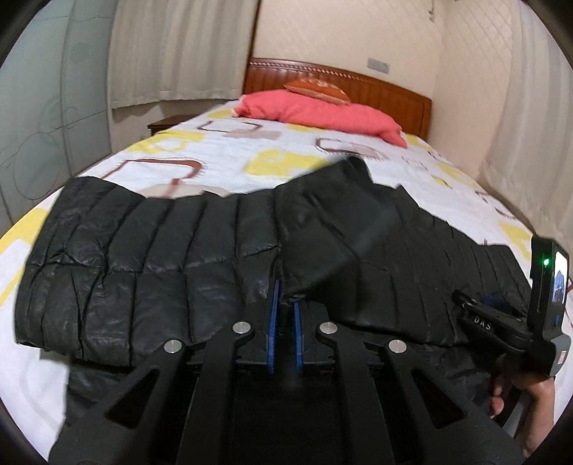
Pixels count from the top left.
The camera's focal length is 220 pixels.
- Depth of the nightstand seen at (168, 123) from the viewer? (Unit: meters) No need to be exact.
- Around 1.25 m.
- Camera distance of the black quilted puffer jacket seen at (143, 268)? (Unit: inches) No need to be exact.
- Looks like 6 in.
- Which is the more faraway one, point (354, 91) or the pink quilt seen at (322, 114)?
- Point (354, 91) is the farther one.
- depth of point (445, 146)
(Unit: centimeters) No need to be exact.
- Somewhere near 113 cm.
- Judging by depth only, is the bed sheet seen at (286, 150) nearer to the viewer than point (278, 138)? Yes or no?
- Yes
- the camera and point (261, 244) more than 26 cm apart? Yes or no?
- No
